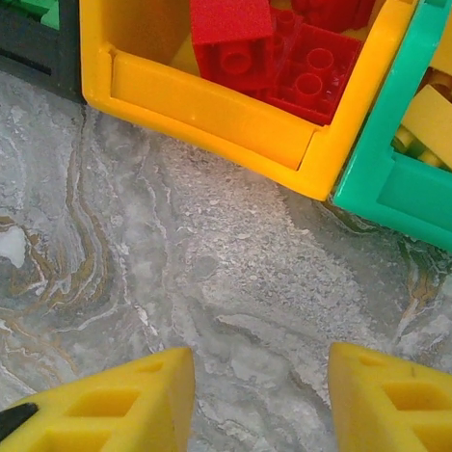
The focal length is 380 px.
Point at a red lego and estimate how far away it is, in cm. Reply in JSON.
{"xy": [231, 18], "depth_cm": 14.7}
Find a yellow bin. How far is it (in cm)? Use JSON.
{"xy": [142, 78], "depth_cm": 15.8}
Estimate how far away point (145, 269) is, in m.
0.18
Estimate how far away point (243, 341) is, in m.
0.17
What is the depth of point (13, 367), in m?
0.17
